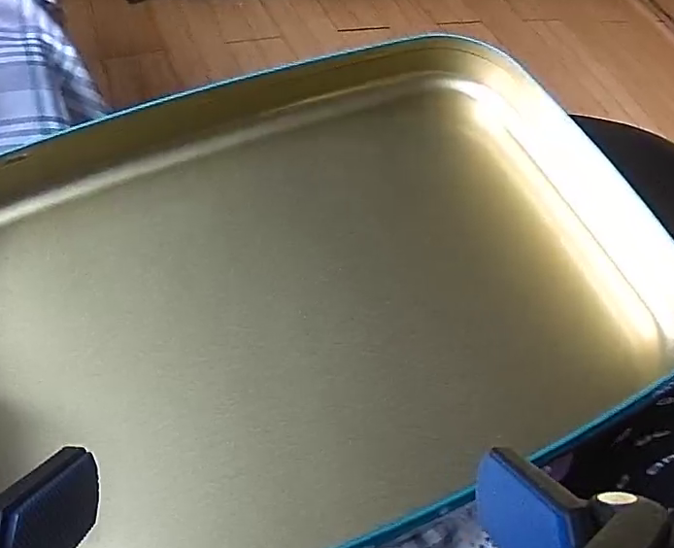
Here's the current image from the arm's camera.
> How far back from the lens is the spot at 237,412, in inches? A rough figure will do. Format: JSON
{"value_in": 10}
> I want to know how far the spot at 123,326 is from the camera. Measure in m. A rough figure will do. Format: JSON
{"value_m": 0.28}
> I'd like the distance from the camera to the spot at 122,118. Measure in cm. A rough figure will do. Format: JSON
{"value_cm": 30}
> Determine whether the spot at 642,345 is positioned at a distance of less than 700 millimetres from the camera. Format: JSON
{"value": true}
